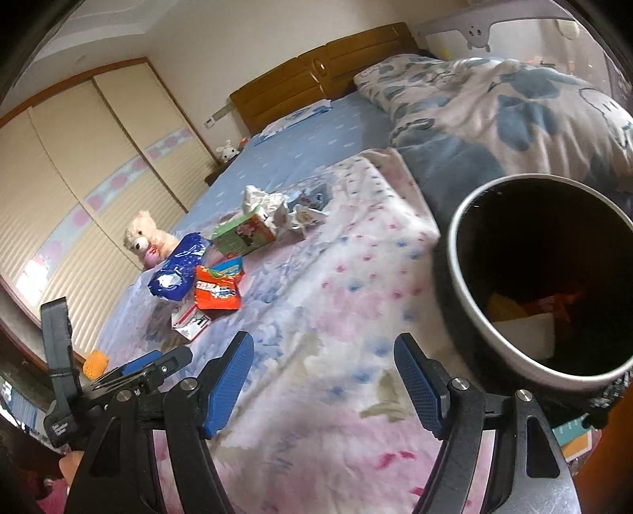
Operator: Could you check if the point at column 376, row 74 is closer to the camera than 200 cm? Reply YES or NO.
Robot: YES.
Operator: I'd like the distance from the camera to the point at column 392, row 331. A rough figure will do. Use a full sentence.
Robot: The point at column 392, row 331 appears at a camera distance of 15 cm.
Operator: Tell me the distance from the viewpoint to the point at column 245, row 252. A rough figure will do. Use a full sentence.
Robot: Looking through the camera, the point at column 245, row 252 is about 32 cm away.
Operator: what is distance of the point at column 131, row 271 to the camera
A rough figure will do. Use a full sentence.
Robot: The range from the camera to the point at column 131, row 271 is 131 cm.
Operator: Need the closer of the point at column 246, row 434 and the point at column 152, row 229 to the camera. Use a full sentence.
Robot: Between the point at column 246, row 434 and the point at column 152, row 229, the lens is nearest to the point at column 246, row 434.
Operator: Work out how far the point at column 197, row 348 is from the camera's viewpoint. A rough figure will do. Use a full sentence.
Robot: The point at column 197, row 348 appears at a camera distance of 23 cm.
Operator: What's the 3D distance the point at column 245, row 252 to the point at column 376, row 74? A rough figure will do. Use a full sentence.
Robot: The actual distance between the point at column 245, row 252 and the point at column 376, row 74 is close to 176 cm.
